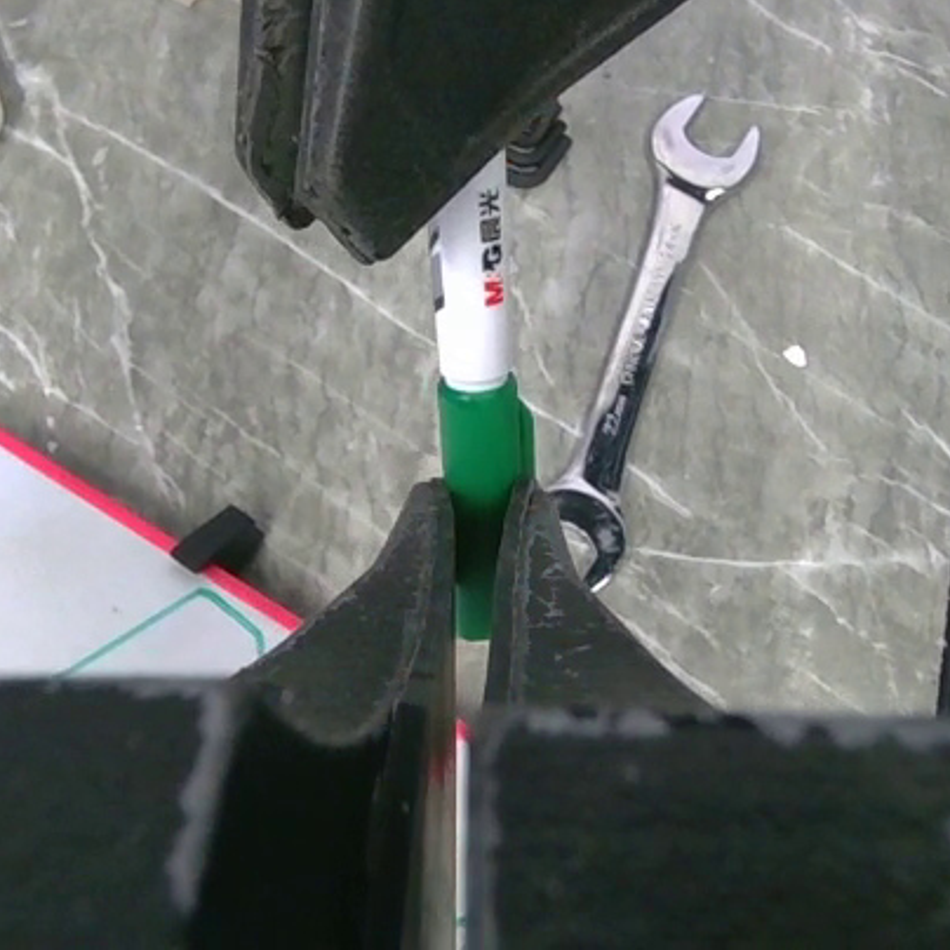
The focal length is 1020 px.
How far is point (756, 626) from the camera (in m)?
0.388
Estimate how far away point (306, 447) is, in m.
0.409
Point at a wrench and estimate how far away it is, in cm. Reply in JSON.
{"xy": [697, 175], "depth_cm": 43.6}
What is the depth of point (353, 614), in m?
0.095
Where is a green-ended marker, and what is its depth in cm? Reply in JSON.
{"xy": [480, 410], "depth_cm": 13.4}
